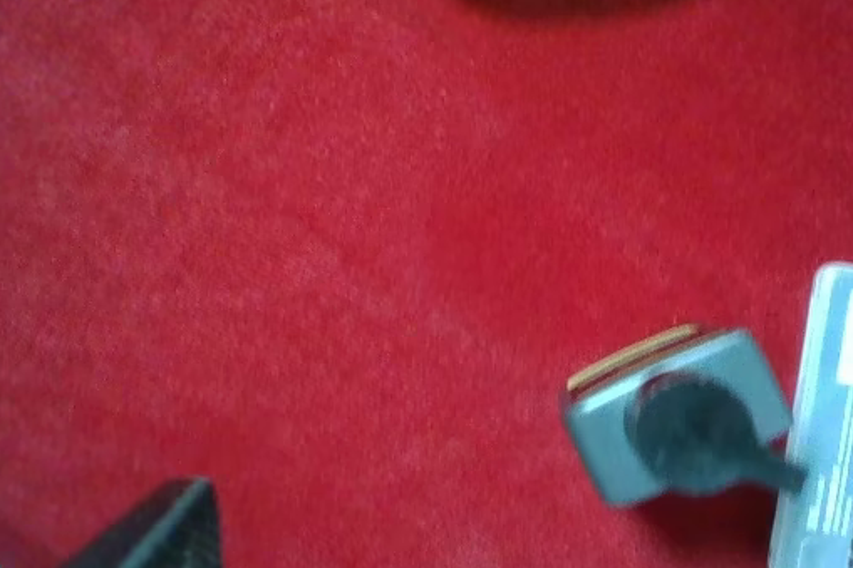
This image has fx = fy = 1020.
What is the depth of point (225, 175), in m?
0.409
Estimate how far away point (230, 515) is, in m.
0.411
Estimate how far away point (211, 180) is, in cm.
41.0
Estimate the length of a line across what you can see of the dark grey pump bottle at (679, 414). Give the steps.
Actual span ≈ 6.5 cm
Endpoints: (566, 426), (786, 403)
Span in the image = √((786 - 566)² + (426 - 403)²) = 221 px
